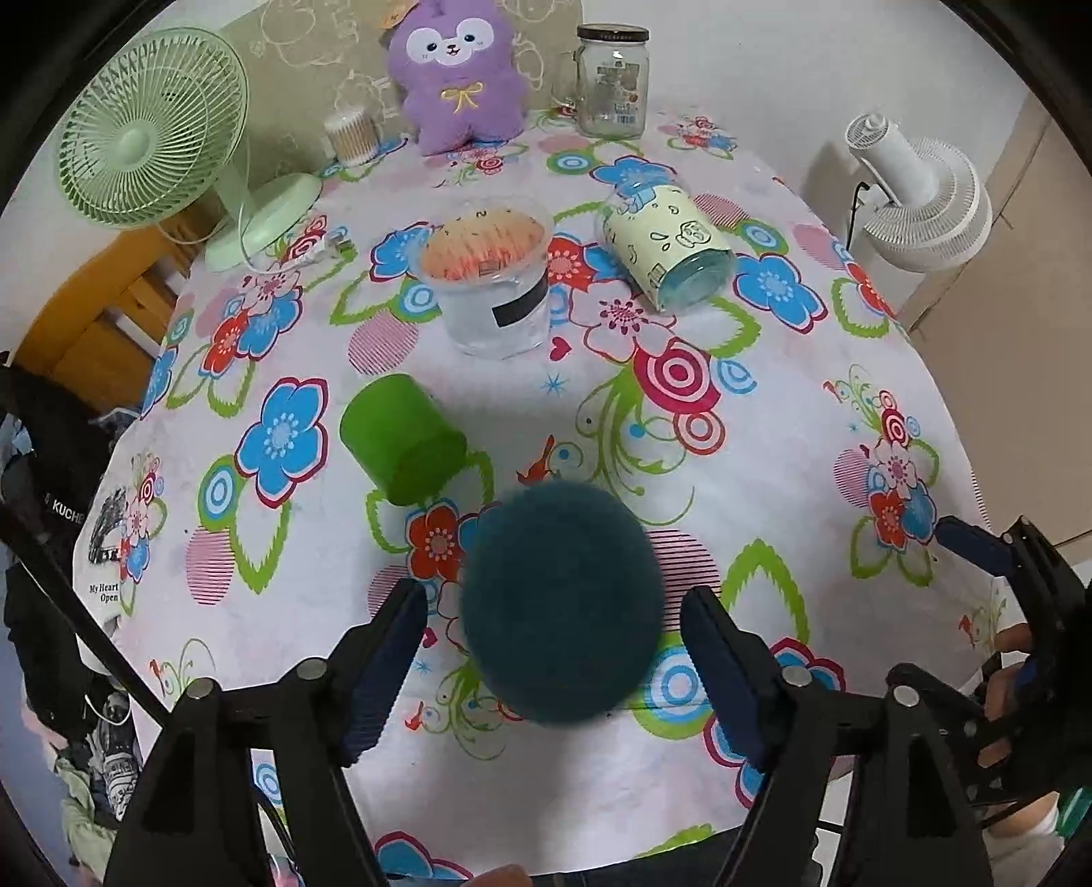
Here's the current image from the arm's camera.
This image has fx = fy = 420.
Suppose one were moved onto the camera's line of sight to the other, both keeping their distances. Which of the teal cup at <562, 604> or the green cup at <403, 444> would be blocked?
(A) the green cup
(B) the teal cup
A
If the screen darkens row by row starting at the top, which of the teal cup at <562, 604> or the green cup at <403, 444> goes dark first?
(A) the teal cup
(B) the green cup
B
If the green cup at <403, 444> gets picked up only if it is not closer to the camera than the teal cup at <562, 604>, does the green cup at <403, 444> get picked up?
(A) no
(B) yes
B
